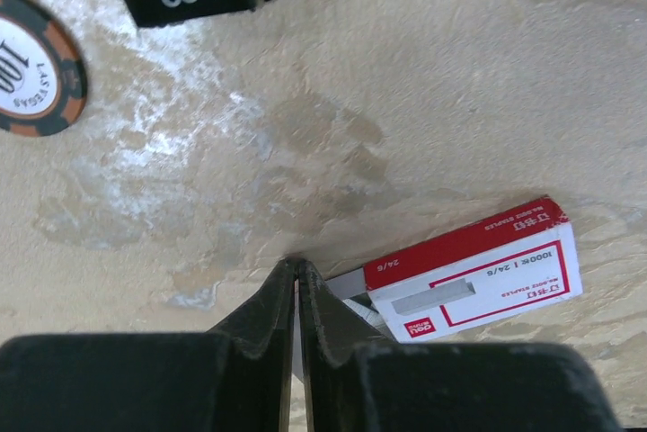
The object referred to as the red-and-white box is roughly 7 cm long.
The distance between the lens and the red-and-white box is 13 cm.
